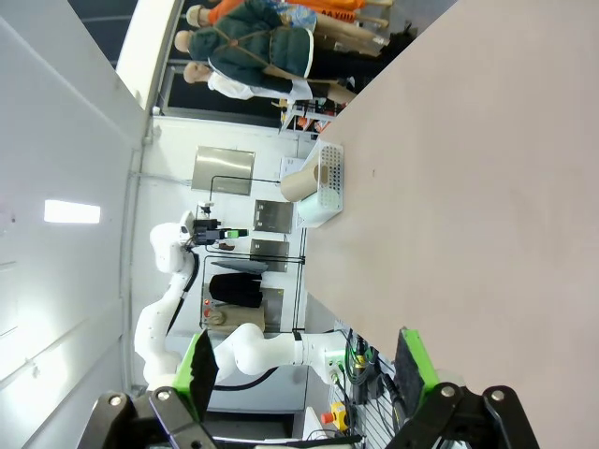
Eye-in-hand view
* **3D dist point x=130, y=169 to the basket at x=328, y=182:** 364 centimetres
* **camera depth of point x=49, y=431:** 188 centimetres
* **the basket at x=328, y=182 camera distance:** 90 centimetres
